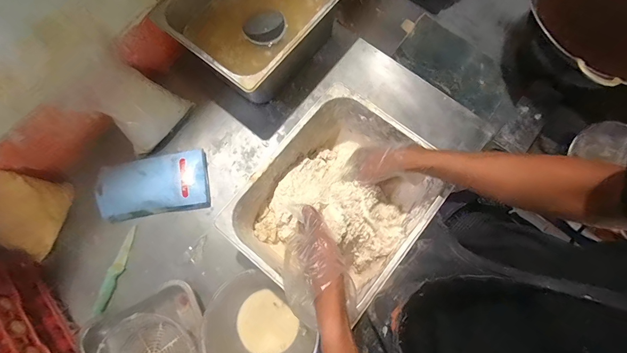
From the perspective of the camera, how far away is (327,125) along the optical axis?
2.010 ft

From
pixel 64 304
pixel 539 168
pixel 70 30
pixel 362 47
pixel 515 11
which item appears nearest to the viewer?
pixel 539 168

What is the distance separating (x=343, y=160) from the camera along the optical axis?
66.0 cm

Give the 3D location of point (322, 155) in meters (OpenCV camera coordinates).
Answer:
(0.018, -0.043, 0.647)

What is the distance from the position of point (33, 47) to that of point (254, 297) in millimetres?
545

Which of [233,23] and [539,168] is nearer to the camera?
[539,168]

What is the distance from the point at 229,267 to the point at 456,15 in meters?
1.012

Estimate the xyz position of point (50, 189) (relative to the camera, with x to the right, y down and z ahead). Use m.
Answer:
(-0.511, 0.024, 0.620)

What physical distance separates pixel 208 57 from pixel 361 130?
0.313 meters

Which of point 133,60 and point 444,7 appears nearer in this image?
point 133,60

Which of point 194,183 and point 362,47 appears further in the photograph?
point 362,47

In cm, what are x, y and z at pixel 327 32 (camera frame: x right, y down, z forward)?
(3.2, -33.8, 74.4)

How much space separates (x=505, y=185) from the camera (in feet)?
1.286

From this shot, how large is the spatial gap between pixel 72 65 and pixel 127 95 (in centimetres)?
9.1

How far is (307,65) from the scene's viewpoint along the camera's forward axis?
2.409 ft

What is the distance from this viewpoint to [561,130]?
2.979 feet

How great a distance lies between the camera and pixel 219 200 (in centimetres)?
65.2

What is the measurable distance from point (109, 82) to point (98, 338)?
45.2 cm

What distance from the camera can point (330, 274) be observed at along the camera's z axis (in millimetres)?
385

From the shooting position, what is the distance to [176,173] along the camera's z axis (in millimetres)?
635

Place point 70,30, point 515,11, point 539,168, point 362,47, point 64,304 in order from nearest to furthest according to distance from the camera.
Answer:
point 539,168 → point 70,30 → point 64,304 → point 362,47 → point 515,11

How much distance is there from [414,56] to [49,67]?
2.838ft

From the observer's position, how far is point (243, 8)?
66.7 cm
